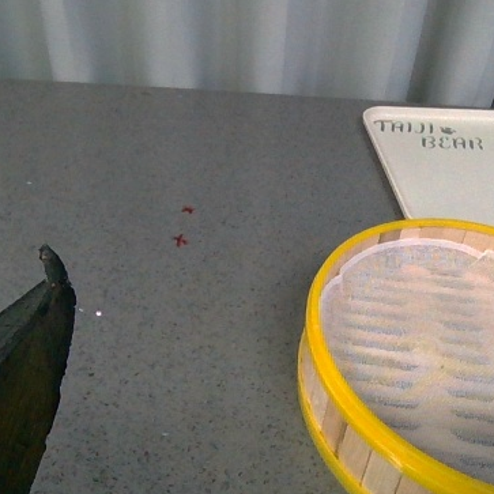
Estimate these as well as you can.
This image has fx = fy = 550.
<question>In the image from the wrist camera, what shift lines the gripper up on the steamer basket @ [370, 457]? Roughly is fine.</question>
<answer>5 cm right and 19 cm down.</answer>
